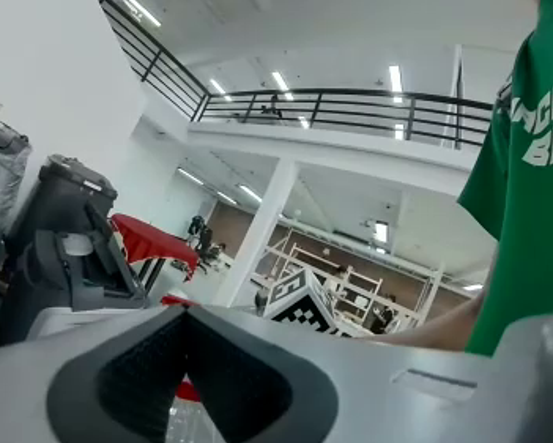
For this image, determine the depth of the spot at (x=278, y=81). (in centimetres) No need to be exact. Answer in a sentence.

Seen from the camera, the spot at (x=278, y=81) lies at a depth of 623 centimetres.

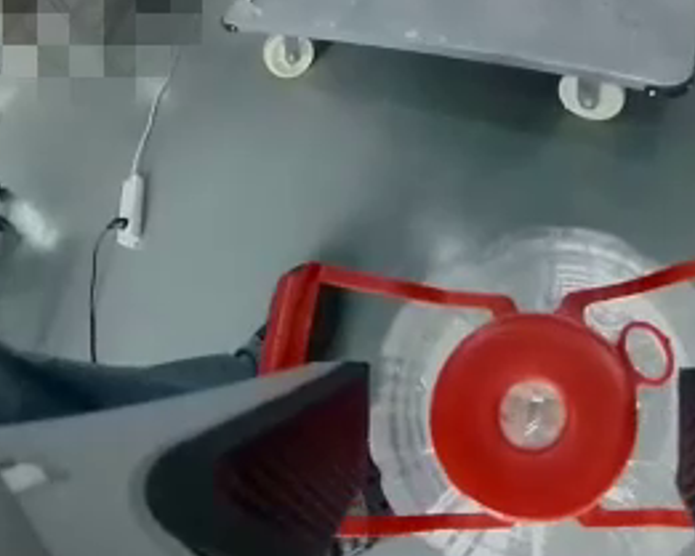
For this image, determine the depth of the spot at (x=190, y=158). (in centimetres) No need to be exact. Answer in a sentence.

Seen from the camera, the spot at (x=190, y=158) lies at a depth of 108 centimetres.

